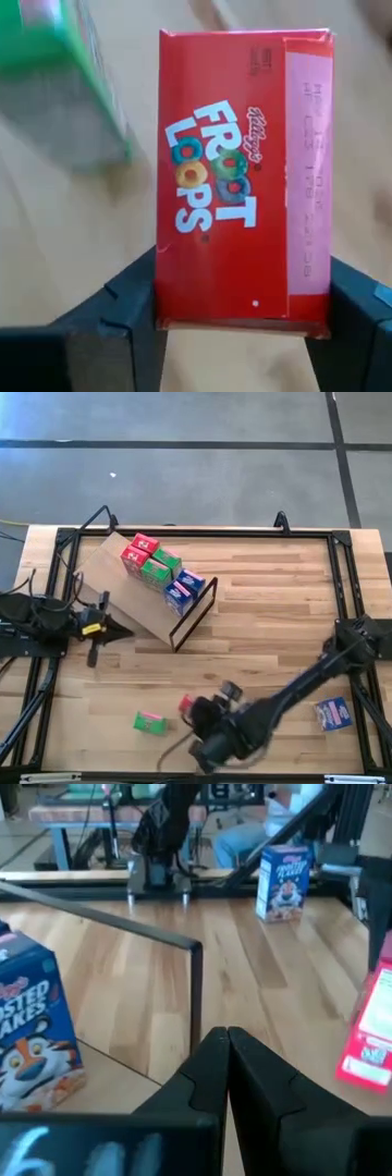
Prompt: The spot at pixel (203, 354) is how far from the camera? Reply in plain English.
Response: About 0.202 m.

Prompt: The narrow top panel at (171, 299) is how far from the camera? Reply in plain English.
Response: About 0.073 m.

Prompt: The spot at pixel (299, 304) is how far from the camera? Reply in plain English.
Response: About 0.072 m.

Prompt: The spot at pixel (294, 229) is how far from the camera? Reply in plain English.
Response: About 0.073 m.

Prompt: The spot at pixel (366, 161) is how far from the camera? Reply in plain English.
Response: About 0.226 m.

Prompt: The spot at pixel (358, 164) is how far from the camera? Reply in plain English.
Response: About 0.226 m.

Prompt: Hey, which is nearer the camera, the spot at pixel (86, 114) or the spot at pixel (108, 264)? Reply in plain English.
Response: The spot at pixel (86, 114) is the nearer one.

